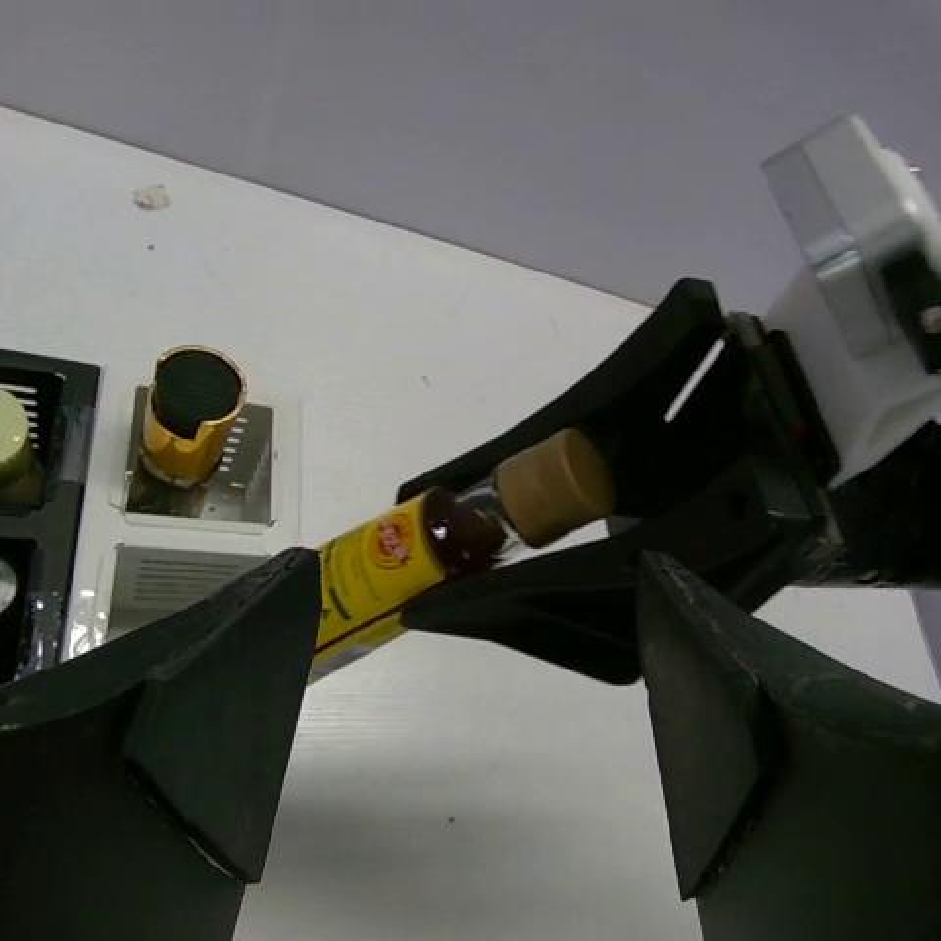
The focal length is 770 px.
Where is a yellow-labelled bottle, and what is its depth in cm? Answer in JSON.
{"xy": [553, 489], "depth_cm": 21.2}
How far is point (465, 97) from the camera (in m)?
0.621
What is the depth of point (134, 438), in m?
0.401
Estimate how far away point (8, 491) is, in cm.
38.1
